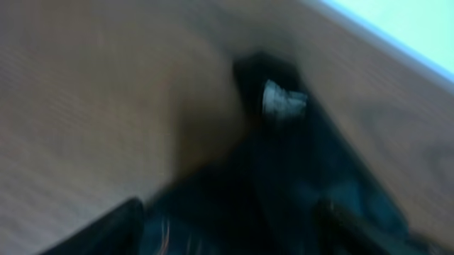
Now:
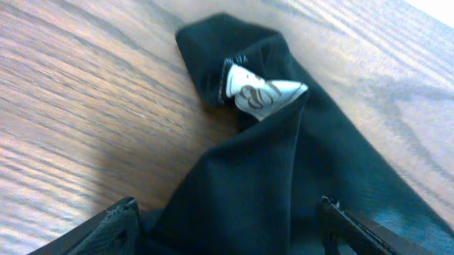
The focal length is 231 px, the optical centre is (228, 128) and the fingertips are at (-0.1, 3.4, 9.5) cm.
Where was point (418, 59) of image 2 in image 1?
[387, 85]
